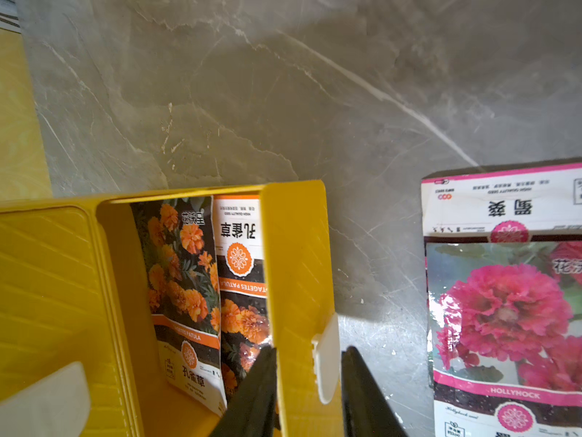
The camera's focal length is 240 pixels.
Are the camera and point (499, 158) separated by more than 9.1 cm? yes
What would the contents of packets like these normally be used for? Growing flowers
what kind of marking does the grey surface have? It has pale, marble-like veins running across it.
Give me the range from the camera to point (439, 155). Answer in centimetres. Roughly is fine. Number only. 19
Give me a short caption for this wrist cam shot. Flower seed packets sit in an open yellow box and on a grey marbled surface.
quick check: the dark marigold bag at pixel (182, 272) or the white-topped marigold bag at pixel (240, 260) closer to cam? white-topped marigold bag
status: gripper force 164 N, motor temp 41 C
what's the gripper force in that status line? The gripper force is 164 N.
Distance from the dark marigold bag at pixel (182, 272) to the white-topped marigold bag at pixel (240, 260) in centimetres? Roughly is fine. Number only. 7
